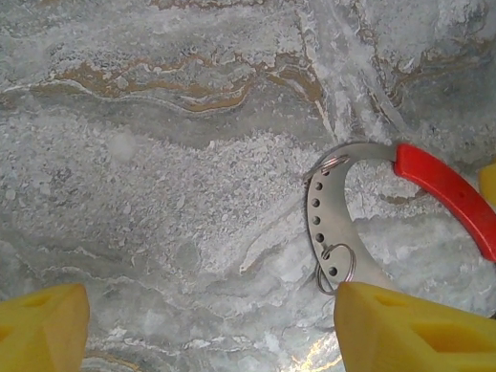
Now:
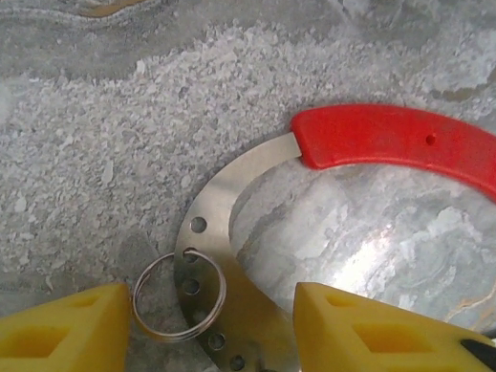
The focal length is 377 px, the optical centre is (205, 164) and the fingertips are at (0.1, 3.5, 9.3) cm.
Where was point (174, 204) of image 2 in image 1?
[215, 229]
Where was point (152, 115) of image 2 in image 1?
[213, 173]
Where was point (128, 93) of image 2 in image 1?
[202, 158]
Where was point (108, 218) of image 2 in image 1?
[175, 229]
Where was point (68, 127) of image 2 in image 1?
[164, 170]
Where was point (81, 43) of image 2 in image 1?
[181, 124]
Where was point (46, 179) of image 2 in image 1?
[145, 198]
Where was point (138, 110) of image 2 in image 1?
[205, 169]
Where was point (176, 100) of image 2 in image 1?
[228, 168]
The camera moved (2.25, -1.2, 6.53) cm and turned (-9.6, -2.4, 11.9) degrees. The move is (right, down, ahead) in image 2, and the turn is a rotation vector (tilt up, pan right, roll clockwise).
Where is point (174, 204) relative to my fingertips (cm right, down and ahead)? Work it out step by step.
In image 1: (215, 229)
Lens distortion: small
Without the rotation = (215, 229) rotated by (9.6, 2.4, -11.9) degrees = (237, 161)
Parallax in x = 237 − 174 = 63 px
Pixels from centre = 237 − 205 = 32 px
Depth = (focal length × move right − pixels from centre × move ahead) / parallax = (377 × 2.25 − 32 × 6.53) / 63 = (848.25 − 208.96) / 63 = 639.29 / 63 = 10.1 cm
Right of the camera = (x − centre x) × depth / focal length = (174 − 205) × 10.1 / 377 = -0.8 cm
Down from the camera = (y − centre y) × depth / focal length = (204 − 164) × 10.1 / 377 = 1.1 cm
Offset = (right, down, depth) − fingertips = (-0.8, 1.1, 10.1) − (0.1, 3.5, 9.3) = (-0.9, -2.4, 0.8) cm
Would the fingertips close on that exact spot? no
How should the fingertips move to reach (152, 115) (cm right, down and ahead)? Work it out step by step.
In image 1: (213, 173)
Lens distortion: small
Without the rotation = (213, 173) rotated by (9.6, 2.4, -11.9) degrees = (224, 106)
Parallax in x = 224 − 152 = 72 px
Pixels from centre = 224 − 205 = 19 px
Depth = (focal length × move right − pixels from centre × move ahead) / parallax = (377 × 2.25 − 19 × 6.53) / 72 = (848.25 − 124.07) / 72 = 724.18 / 72 = 10.1 cm
Right of the camera = (x − centre x) × depth / focal length = (152 − 205) × 10.1 / 377 = -1.4 cm
Down from the camera = (y − centre y) × depth / focal length = (115 − 164) × 10.1 / 377 = -1.3 cm
Offset = (right, down, depth) − fingertips = (-1.4, -1.3, 10.1) − (0.1, 3.5, 9.3) = (-1.5, -4.8, 0.8) cm
Would the fingertips close on that exact spot? no
